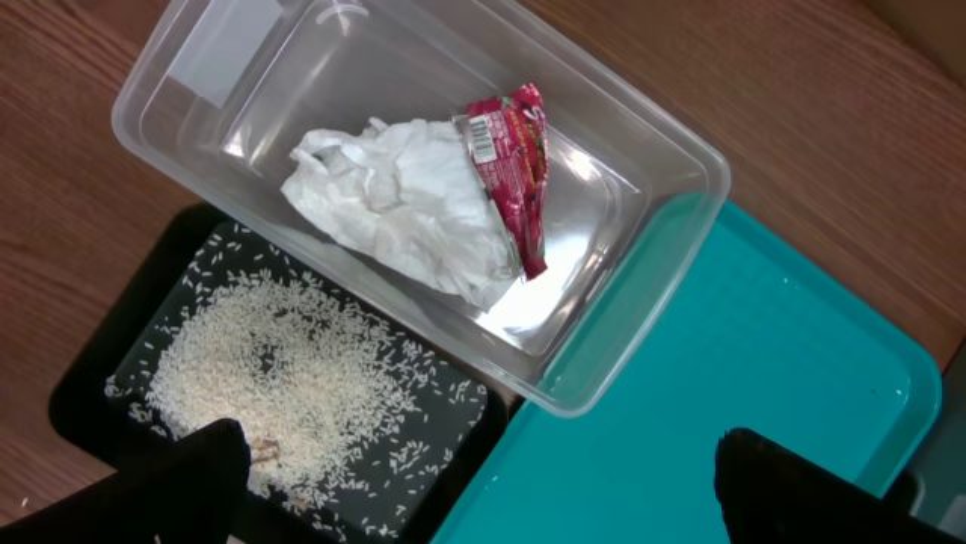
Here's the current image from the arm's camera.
| lateral gap from the jaws to the black tray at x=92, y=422 | Left 28.8 cm. |
| forward gap from the fingertips along the gripper's axis to the black tray | 20.0 cm. |
